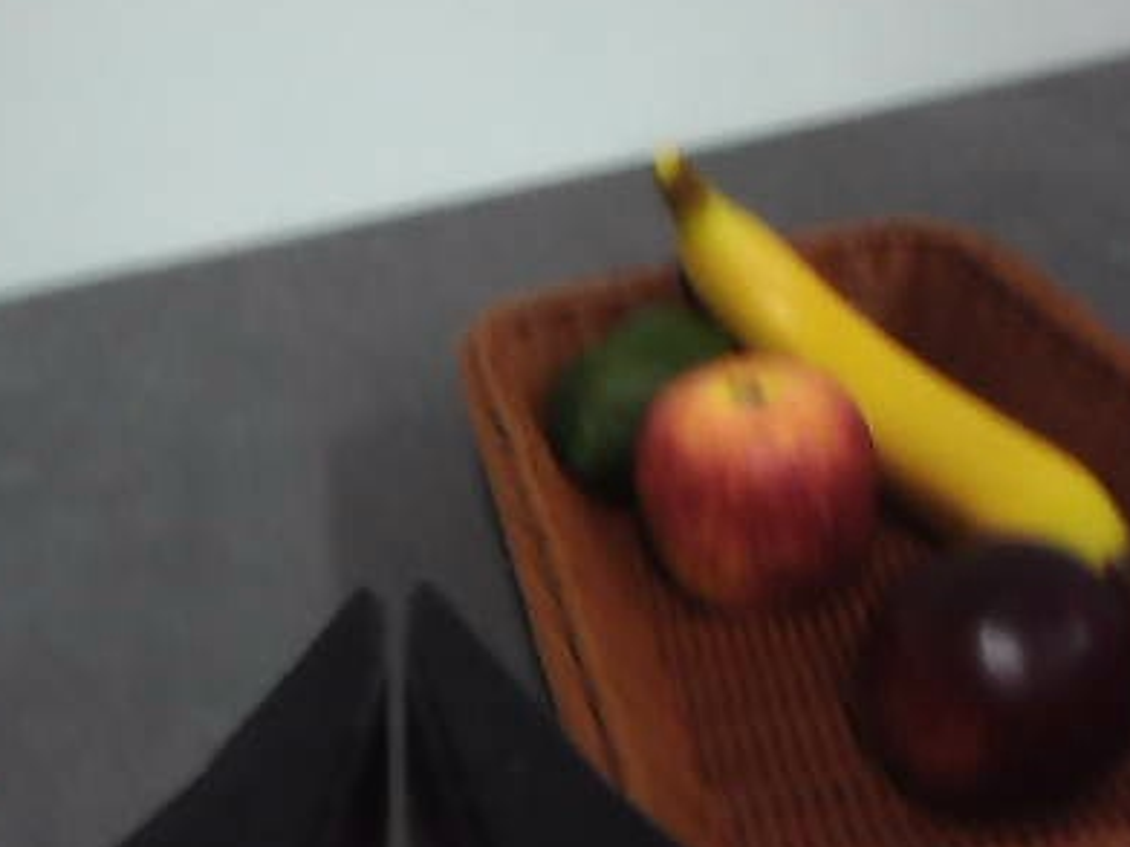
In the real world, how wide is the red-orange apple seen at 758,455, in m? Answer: 0.065 m.
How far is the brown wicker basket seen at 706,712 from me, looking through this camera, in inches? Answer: 14.3 in.
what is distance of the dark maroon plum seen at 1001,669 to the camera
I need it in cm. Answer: 29.0 cm.
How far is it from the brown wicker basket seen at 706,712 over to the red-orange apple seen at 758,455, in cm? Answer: 7.2 cm.
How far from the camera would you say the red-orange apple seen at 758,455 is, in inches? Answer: 14.3 in.
